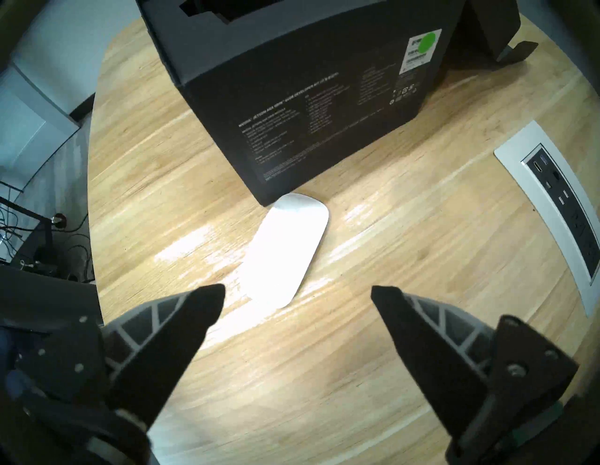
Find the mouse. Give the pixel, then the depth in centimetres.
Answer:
285,250, 20.7 centimeters
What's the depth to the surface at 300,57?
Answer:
11.1 centimeters
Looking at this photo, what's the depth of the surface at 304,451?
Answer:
16.9 centimeters
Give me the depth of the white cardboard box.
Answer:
I don't see the white cardboard box anywhere in the frame.
